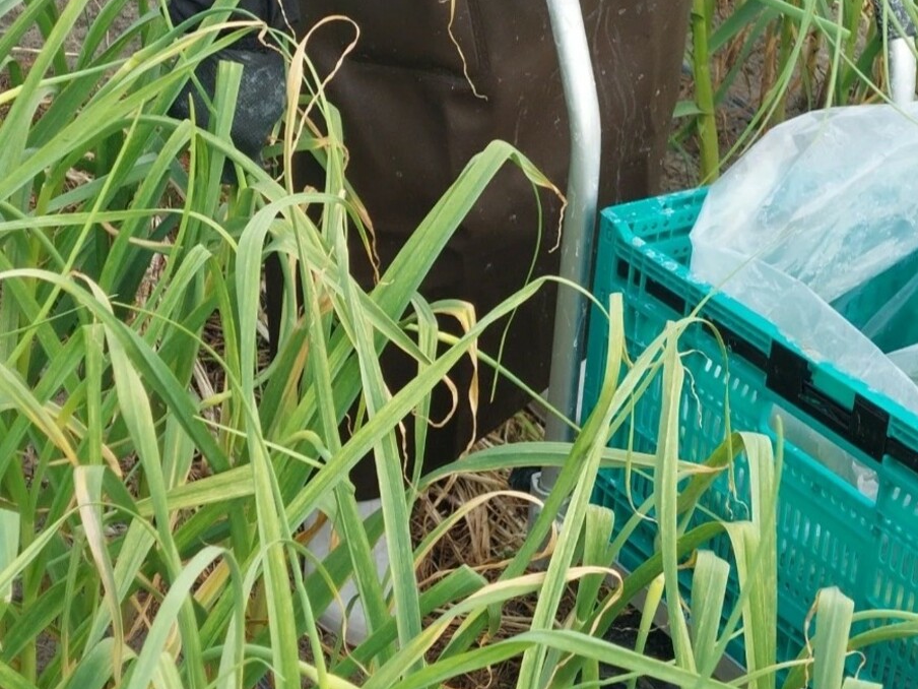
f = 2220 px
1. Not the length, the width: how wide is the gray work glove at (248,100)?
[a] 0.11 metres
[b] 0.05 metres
[a]
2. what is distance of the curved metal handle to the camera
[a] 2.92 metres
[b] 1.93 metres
[b]
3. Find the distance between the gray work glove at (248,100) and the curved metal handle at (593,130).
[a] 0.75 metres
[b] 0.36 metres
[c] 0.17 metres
[b]
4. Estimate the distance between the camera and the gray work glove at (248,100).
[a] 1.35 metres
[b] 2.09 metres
[b]
